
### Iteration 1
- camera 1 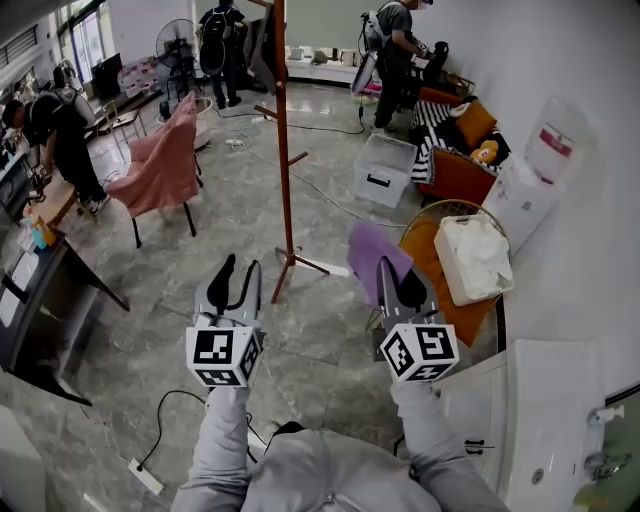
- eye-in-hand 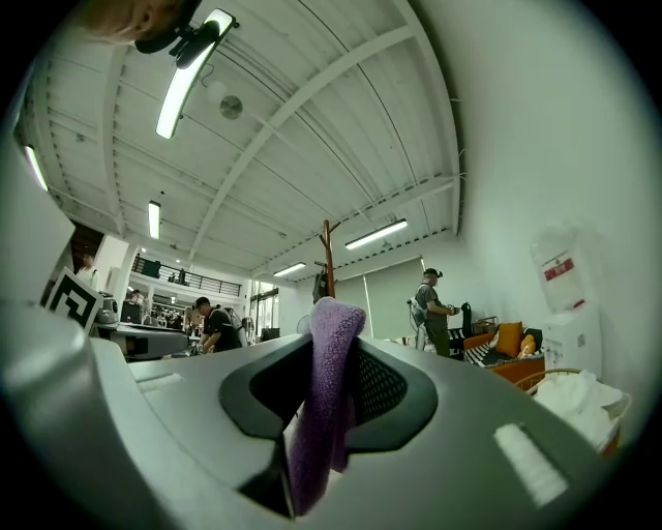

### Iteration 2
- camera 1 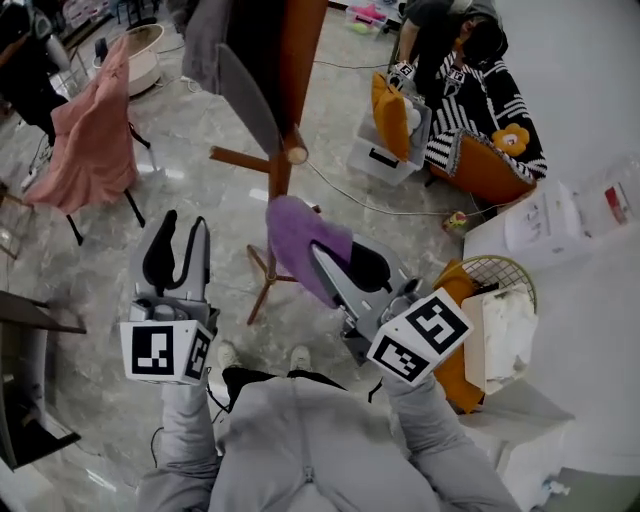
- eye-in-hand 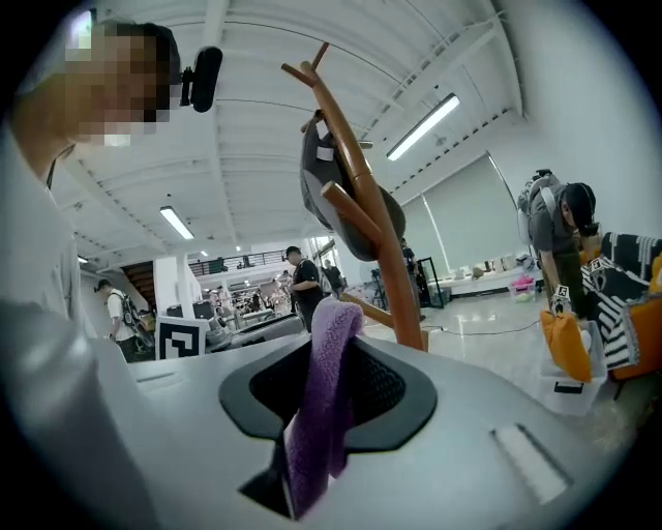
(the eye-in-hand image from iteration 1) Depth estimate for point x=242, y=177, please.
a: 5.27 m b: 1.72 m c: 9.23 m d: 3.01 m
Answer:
b: 1.72 m
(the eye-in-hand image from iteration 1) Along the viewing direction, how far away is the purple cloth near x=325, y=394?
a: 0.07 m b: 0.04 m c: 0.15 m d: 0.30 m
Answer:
a: 0.07 m
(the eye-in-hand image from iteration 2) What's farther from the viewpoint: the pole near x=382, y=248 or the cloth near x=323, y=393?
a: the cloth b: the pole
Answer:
b: the pole
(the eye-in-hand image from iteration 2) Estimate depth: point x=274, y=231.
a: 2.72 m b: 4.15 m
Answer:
b: 4.15 m
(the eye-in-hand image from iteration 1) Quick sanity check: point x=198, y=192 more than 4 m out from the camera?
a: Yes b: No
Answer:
b: No
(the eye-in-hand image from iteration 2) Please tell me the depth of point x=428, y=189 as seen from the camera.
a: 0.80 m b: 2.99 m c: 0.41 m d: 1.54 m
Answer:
b: 2.99 m
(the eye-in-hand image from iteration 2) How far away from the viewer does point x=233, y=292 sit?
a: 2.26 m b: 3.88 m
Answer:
b: 3.88 m
